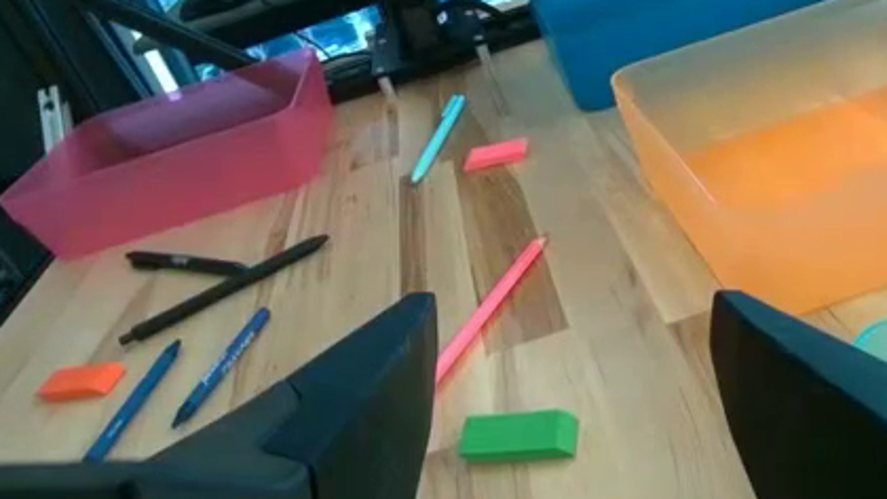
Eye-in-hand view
**What's the planar correction from the current tool axis to the orange eraser at pixel (85, 381) in inches? Reply in plain English.**
The offset is 10.7 inches left and 7.4 inches down.

**Check whether the black pen at pixel (300, 250) lies right of the TCP.**
no

**Tell me the sideways distance I'd have to cover to line up with the pink eraser at pixel (497, 155). Give it in inches. Reply in plain English.**
Probably 1.1 inches left.

**Report the distance the orange eraser at pixel (85, 381) lies ahead of the fingertips along the gripper's heading. Give it in inches. Reply in plain English.**
9.7 inches in the pointing direction.

**How far past the fingertips, in the pointing direction, is the pink eraser at pixel (497, 155) in inches? Reply in plain English.**
Something like 15.8 inches.

**If I'm looking through this camera, how far away is the black pen at pixel (300, 250) in inches? Reply in plain English.**
I'd estimate 18.6 inches.

